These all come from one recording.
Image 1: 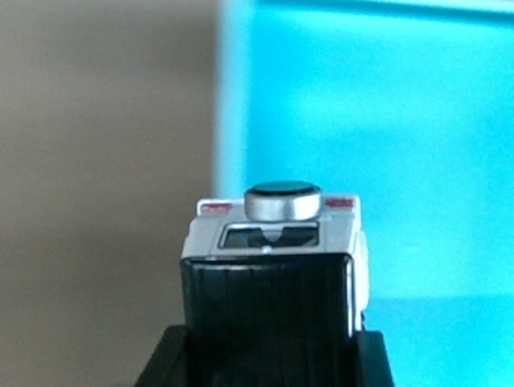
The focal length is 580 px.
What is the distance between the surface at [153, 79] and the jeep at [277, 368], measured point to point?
217 millimeters
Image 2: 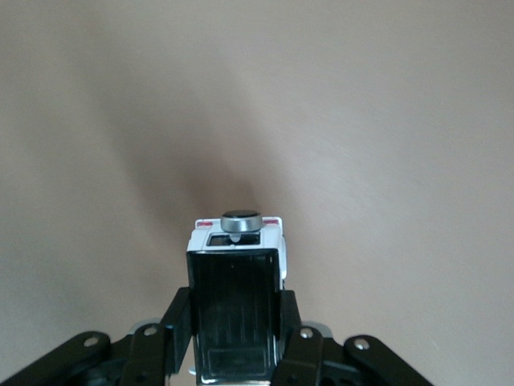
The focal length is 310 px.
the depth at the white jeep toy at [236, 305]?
147 millimeters
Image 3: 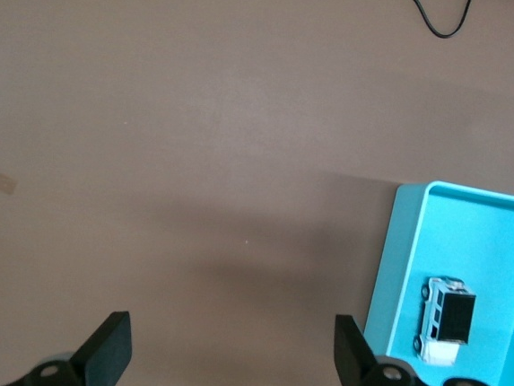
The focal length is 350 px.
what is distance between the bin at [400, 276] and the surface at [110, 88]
455 millimeters
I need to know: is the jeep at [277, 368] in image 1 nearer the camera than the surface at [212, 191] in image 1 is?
yep
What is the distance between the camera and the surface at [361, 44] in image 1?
324 millimeters
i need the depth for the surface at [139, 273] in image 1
375 millimeters
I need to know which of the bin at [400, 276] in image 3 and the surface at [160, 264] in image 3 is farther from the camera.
the surface at [160, 264] in image 3
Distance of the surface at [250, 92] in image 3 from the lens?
480 millimeters
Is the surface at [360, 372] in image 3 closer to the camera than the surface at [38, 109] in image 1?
yep
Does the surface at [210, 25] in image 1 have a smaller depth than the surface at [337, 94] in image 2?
nope
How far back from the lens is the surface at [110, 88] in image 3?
478 millimeters
